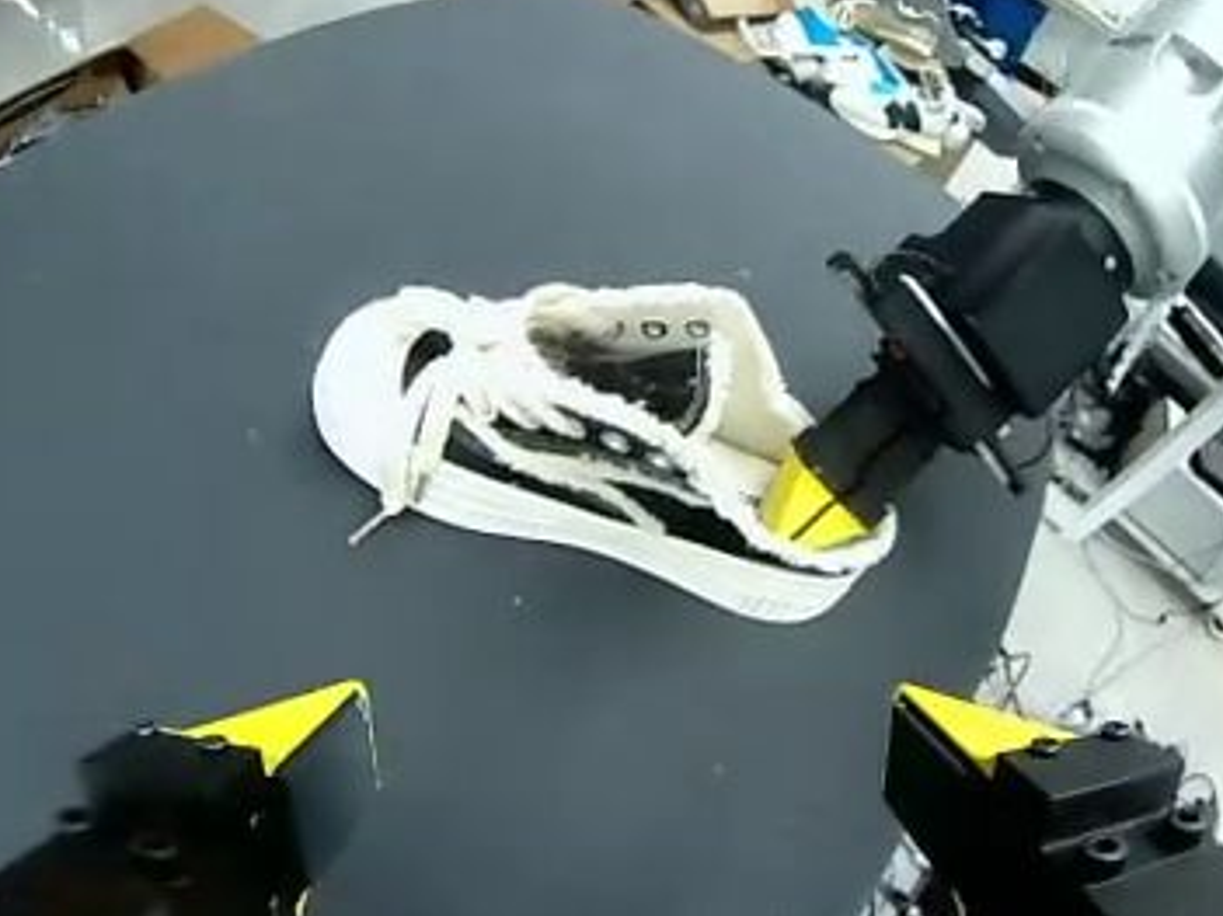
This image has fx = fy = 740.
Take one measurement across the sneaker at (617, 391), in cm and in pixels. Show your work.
Real span ≈ 11.3 cm
Edges: (585, 549), (638, 289)
Apparent span = sqrt((638 - 585)^2 + (549 - 289)^2) = 265 px
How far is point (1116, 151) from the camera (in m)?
0.223
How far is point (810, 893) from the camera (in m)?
0.254
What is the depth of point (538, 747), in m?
0.265
